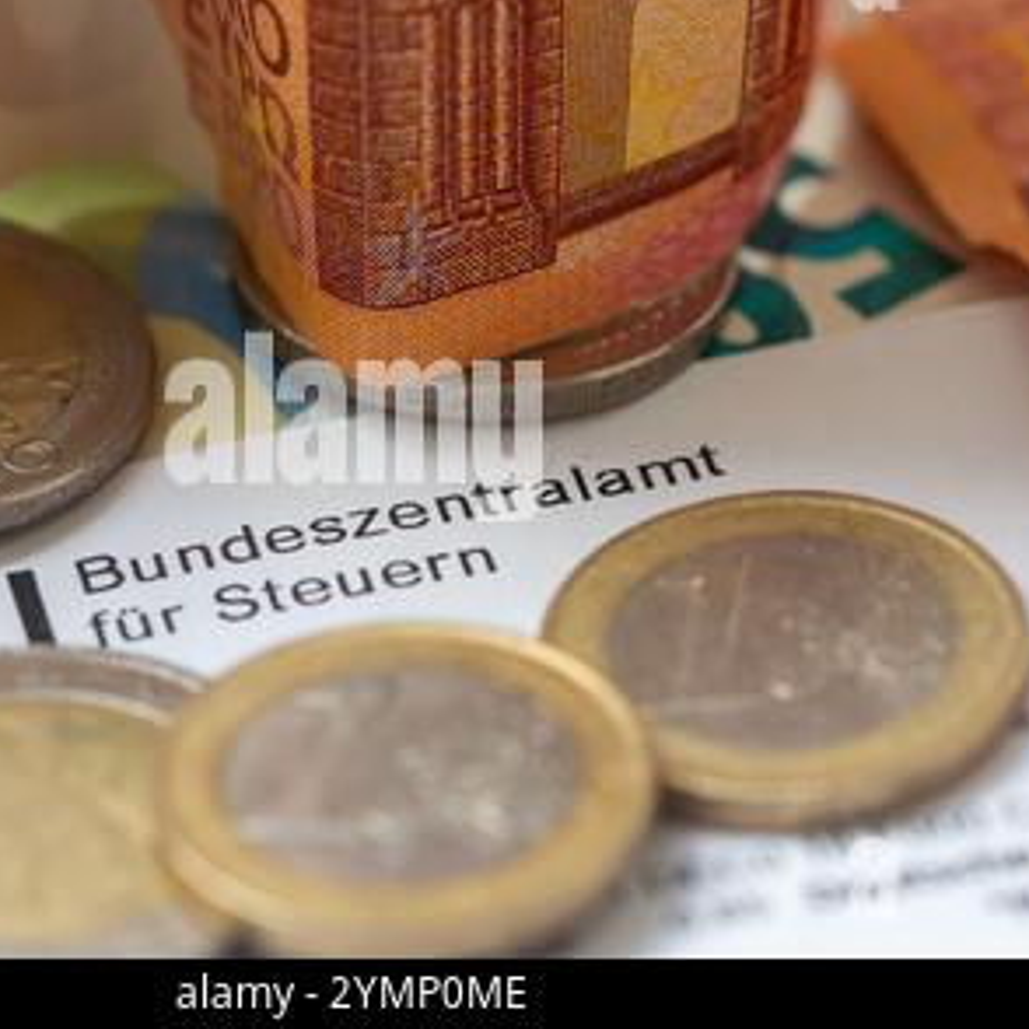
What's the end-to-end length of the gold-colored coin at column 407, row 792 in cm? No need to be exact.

2

